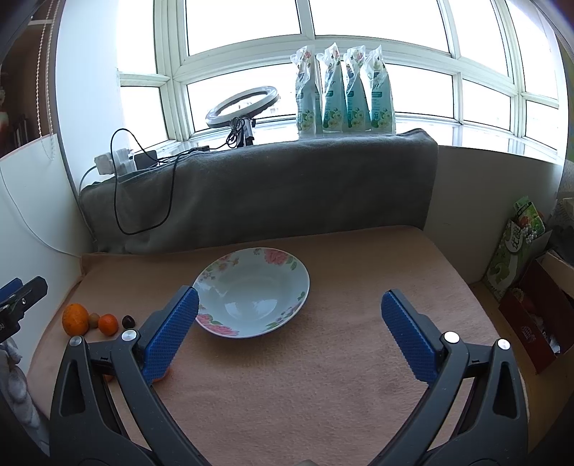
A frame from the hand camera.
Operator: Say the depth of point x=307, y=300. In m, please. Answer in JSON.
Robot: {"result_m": 0.310}
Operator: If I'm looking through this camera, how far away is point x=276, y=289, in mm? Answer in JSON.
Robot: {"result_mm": 330}
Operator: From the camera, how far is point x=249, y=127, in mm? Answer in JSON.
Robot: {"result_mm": 423}
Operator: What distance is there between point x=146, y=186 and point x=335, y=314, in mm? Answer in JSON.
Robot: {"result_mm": 398}
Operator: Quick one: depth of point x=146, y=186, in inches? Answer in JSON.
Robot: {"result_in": 14.2}
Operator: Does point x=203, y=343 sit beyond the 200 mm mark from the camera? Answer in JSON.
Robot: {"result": true}
